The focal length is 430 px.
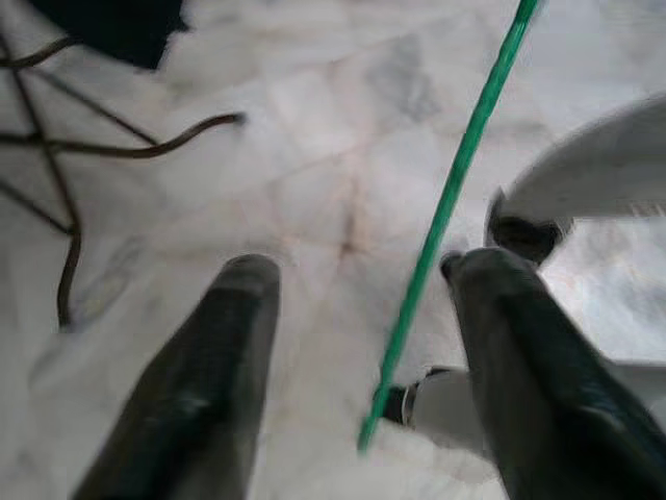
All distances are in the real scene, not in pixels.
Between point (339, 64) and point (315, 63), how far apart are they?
5.9 cm

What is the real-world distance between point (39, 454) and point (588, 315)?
3.753ft

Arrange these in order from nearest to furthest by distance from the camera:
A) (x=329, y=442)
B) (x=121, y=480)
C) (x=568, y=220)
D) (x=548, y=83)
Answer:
(x=121, y=480), (x=568, y=220), (x=329, y=442), (x=548, y=83)

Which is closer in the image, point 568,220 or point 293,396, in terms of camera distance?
point 568,220

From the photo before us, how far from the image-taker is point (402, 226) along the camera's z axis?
2.971 ft

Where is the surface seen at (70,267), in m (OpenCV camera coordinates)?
(-0.527, 0.035, 0.824)

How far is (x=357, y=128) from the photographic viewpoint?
3.198 feet

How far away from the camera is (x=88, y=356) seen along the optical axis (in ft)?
2.912

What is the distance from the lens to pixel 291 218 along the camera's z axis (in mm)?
929

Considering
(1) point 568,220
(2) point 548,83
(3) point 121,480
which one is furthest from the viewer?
(2) point 548,83

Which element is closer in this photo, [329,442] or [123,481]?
[123,481]

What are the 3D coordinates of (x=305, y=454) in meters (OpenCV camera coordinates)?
(-0.060, 0.387, 0.792)

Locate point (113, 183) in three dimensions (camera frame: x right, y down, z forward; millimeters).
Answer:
(-523, -154, 980)

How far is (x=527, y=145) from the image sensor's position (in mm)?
931

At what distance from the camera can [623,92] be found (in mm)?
951

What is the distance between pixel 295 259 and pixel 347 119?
1.164ft

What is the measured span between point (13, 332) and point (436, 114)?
1063 millimetres

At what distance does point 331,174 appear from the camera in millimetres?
949

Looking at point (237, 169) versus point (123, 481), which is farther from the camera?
point (237, 169)

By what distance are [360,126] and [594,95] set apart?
0.536 meters

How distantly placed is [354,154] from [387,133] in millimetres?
92

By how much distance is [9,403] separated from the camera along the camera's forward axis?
2.888ft

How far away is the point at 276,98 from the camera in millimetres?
1011
